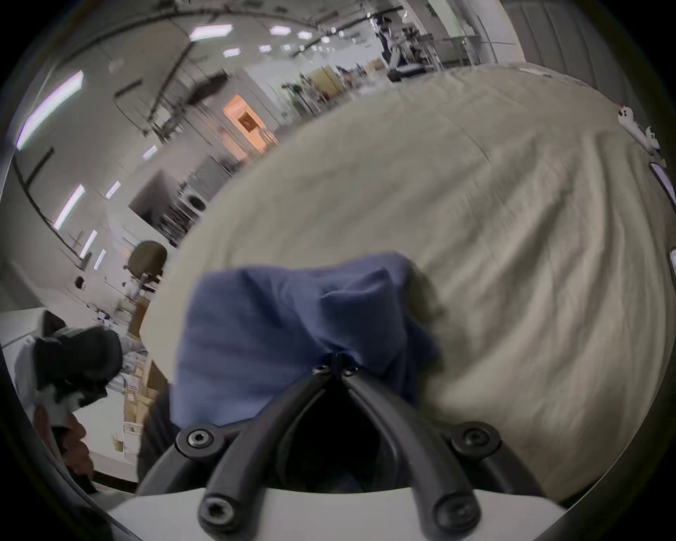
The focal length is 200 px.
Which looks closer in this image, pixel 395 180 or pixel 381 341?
pixel 381 341

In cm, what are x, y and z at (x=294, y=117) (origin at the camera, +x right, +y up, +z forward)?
(-146.2, 510.1, 526.1)

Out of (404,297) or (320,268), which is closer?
(404,297)

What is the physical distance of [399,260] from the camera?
143 millimetres

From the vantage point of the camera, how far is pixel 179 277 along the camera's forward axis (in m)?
0.523

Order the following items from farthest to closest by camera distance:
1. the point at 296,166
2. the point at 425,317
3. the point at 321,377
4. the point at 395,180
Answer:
1. the point at 296,166
2. the point at 395,180
3. the point at 425,317
4. the point at 321,377

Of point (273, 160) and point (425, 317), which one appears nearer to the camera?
point (425, 317)

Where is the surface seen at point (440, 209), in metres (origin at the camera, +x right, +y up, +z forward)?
(0.088, 0.053, 0.153)

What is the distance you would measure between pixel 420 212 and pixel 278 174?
431 millimetres

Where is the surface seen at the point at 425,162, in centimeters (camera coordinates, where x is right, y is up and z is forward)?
(10.2, 12.7, 19.8)

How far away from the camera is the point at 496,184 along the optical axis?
0.133 m

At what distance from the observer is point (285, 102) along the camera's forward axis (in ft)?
15.834

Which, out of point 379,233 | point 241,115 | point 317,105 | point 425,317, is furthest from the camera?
point 241,115

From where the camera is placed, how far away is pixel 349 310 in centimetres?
9.6

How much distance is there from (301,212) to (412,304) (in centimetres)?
20.4

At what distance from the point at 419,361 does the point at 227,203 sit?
78.6cm

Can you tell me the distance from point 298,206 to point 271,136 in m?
7.059

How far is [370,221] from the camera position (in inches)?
7.43

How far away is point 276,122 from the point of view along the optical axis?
17.764ft

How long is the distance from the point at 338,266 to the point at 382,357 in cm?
9.2

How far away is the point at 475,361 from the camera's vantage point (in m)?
0.084

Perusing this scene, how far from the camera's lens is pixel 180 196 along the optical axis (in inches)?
85.95

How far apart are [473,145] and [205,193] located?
288.7 centimetres
